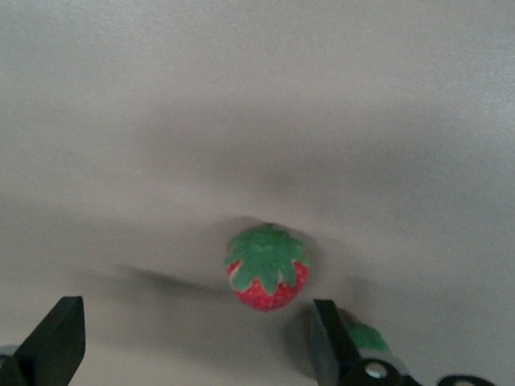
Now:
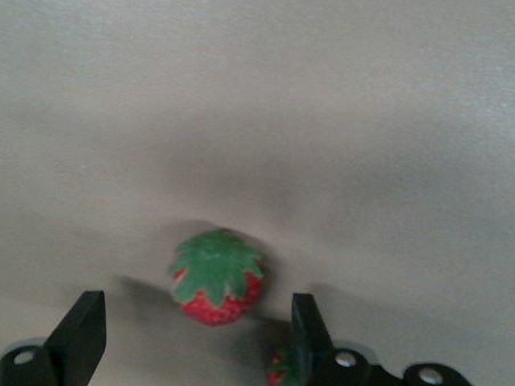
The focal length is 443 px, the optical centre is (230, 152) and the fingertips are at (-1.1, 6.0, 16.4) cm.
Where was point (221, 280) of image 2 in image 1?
[274, 270]
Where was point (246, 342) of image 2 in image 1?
[294, 323]
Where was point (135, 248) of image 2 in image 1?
[189, 244]
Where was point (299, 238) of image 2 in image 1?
[337, 229]
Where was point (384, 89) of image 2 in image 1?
[402, 86]
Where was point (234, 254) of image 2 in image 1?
[283, 246]
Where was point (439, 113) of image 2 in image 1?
[463, 110]
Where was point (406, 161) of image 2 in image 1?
[433, 155]
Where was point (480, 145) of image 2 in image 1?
[502, 138]
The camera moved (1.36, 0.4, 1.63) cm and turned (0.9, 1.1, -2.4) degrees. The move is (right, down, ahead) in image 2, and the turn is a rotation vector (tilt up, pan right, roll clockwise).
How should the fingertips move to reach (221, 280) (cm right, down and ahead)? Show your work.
Match in image 1: (274, 270)
Lens distortion: small
Corrected for the turn = (274, 270) rotated by (-0.9, -1.1, 2.4) degrees = (260, 279)
Parallax in x = 260 − 221 = 39 px
Pixels from centre = 260 − 230 = 30 px
Depth = (focal length × move right − pixels from centre × move ahead) / parallax = (443 × 1.36 − 30 × 1.63) / 39 = (602.48 − 48.9) / 39 = 553.58 / 39 = 14.2 cm
Right of the camera = (x − centre x) × depth / focal length = (221 − 230) × 14.2 / 443 = -0.3 cm
Down from the camera = (y − centre y) × depth / focal length = (280 − 152) × 14.2 / 443 = 4.1 cm
From the fingertips = (right, down, depth) − fingertips = (-0.3, 4.1, 14.2) − (-1.1, 6.0, 16.4) = (0.8, -1.9, -2.2) cm
Between the fingers? no
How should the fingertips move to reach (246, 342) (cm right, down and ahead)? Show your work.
Match in image 1: (294, 323)
Lens distortion: small
Corrected for the turn = (294, 323) rotated by (-0.9, -1.1, 2.4) degrees = (278, 333)
Parallax in x = 278 − 246 = 32 px
Pixels from centre = 278 − 230 = 48 px
Depth = (focal length × move right − pixels from centre × move ahead) / parallax = (443 × 1.36 − 48 × 1.63) / 32 = (602.48 − 78.24) / 32 = 524.24 / 32 = 16.4 cm
Right of the camera = (x − centre x) × depth / focal length = (246 − 230) × 16.4 / 443 = 0.6 cm
Down from the camera = (y − centre y) × depth / focal length = (342 − 152) × 16.4 / 443 = 7.0 cm
From the fingertips = (right, down, depth) − fingertips = (0.6, 7.0, 16.4) − (-1.1, 6.0, 16.4) = (1.7, 1.0, 0.0) cm
Between the fingers? maybe
